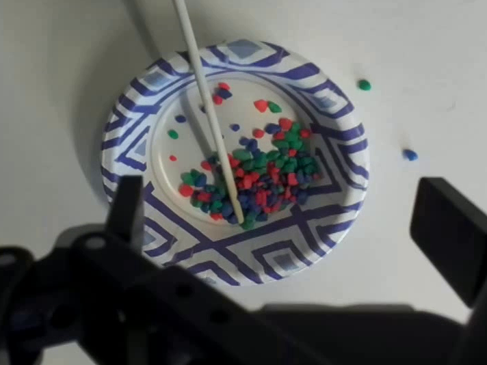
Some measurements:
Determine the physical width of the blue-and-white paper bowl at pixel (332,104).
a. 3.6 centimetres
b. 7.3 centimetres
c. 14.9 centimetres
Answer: c.
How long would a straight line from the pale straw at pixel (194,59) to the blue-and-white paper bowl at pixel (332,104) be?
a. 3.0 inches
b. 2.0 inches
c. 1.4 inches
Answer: a.
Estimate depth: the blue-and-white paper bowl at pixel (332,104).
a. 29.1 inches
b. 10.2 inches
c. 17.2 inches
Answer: b.
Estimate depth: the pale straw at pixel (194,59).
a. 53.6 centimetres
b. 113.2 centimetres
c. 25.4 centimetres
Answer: c.
